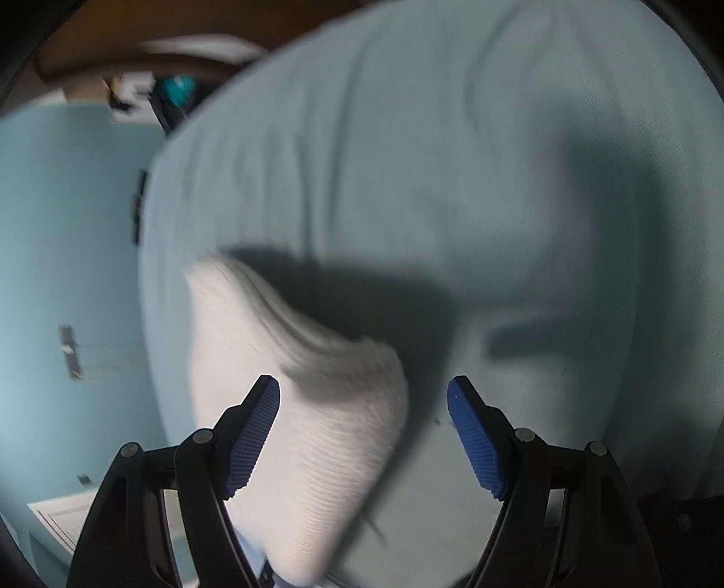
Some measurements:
From the look of it, point (378, 258) is 16.0 cm from the camera.
Point (384, 211) has a depth from the camera of 15.4 cm.
Point (456, 415) lies at roughly 10.2 cm from the camera.
The image puts point (305, 238) at a depth of 19.3 cm.
The Euclidean distance from point (384, 211) to point (378, 258) measures 2.8 cm.
